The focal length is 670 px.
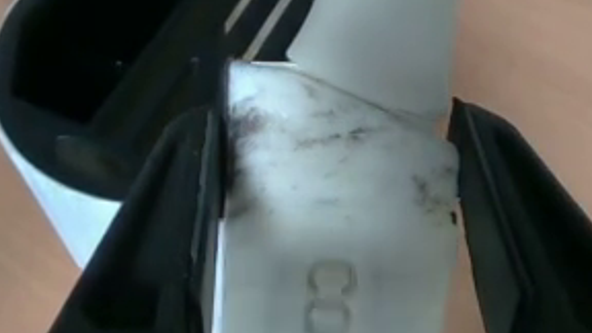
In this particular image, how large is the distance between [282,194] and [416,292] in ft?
0.102

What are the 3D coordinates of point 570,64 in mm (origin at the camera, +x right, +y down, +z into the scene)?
(193, -72, 471)

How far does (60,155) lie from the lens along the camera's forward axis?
0.733 ft

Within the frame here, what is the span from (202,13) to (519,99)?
10.62 inches

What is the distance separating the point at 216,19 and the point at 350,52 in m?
0.148

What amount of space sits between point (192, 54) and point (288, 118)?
136 millimetres

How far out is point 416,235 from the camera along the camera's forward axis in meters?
0.121

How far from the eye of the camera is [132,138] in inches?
8.87

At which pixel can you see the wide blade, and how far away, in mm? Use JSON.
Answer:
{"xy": [344, 268], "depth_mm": 121}

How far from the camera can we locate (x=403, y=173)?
120 millimetres

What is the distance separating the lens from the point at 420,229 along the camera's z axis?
0.396ft

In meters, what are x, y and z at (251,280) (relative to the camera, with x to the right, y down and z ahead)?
(-0.008, 0.021, 0.122)

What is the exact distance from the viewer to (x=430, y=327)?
127mm

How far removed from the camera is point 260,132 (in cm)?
12.1

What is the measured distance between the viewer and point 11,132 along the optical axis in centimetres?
22.6

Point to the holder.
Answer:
(46, 62)
